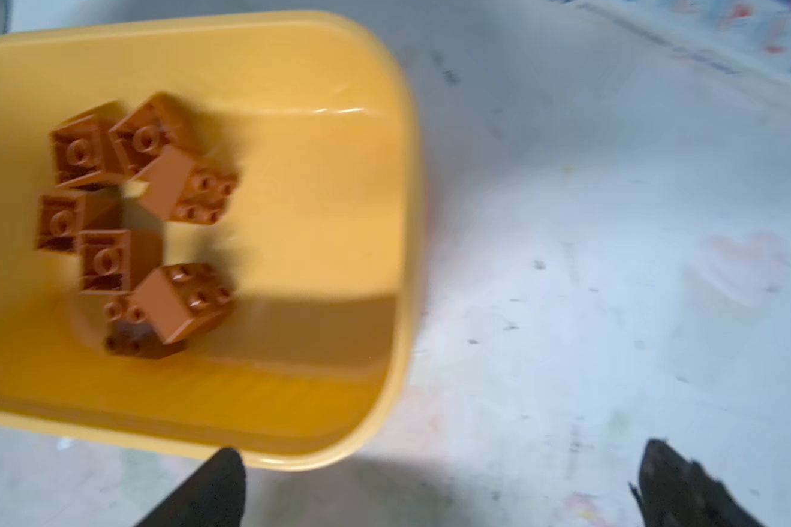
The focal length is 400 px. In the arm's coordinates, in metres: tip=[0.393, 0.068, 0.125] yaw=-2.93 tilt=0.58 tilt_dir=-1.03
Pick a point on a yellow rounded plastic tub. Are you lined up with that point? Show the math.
Yellow rounded plastic tub: pixel (283, 388)
Spot straight below the gripper: (476, 358)
Offset right in the picture: about -0.089 m
Offset up in the picture: about -0.011 m
Picture right, in the arm's axes = (cos(yaw), sin(yaw)) = (cos(-2.93), sin(-2.93)) = (-0.978, -0.210)
Picture up, in the arm's axes = (-sin(yaw), cos(yaw)) = (0.210, -0.978)
Move = offset right * picture right + offset up * picture up = -0.089 * (-0.978, -0.210) + (-0.011) * (0.210, -0.978) = (0.085, 0.029) m
New position = tip + move = (0.393, 0.068) + (0.085, 0.029) = (0.478, 0.097) m
Distance to move = sqrt(0.085^2 + 0.029^2) = 0.090 m
Lined up (within 0.02 m)? 0.090 >= 0.02, so no
